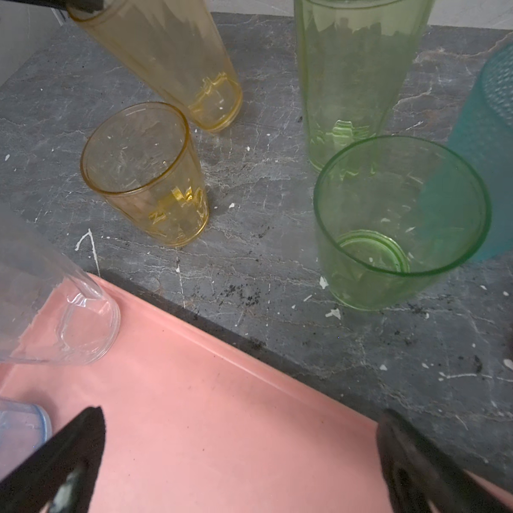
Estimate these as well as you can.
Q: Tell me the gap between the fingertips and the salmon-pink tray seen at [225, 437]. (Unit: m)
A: 0.122
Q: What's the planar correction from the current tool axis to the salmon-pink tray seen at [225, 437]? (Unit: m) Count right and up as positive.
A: [-0.008, -0.104]
